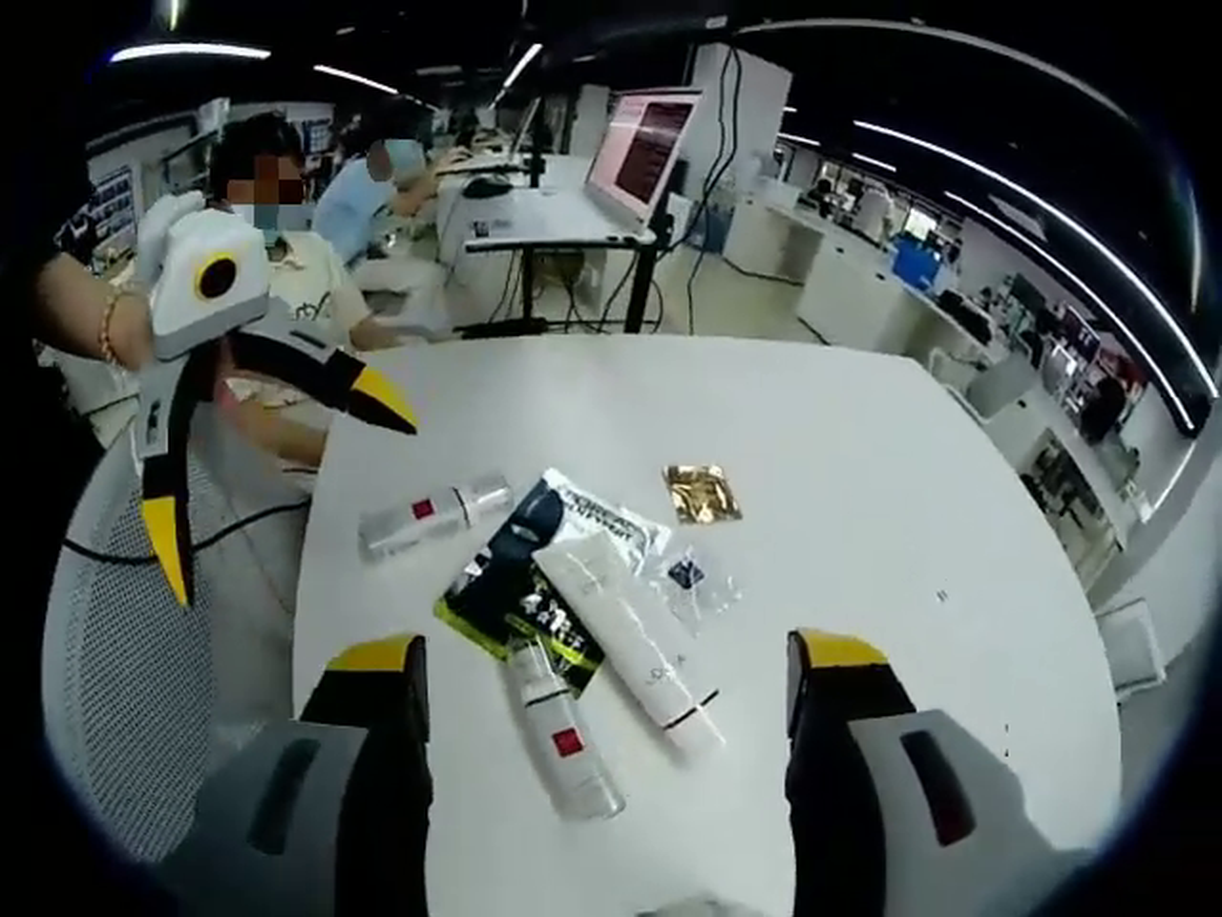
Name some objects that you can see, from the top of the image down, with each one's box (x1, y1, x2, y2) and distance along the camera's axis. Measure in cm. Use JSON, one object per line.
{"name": "computer monitor", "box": [586, 90, 701, 224], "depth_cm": 51.0}
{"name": "white desk", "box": [437, 155, 590, 321], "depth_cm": 158.0}
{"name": "white desk", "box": [724, 191, 836, 281], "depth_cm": 297.6}
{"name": "gold foil packet", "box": [664, 466, 741, 523], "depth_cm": 37.1}
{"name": "clear bottle", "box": [359, 474, 514, 562], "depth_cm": 28.3}
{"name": "black green packet", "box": [435, 480, 605, 695], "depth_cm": 27.0}
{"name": "white squeeze tube", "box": [533, 533, 726, 760], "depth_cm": 23.4}
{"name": "clear plastic packet", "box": [640, 539, 741, 634], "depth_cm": 30.5}
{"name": "clear bottle", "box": [508, 640, 624, 820], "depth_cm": 17.1}

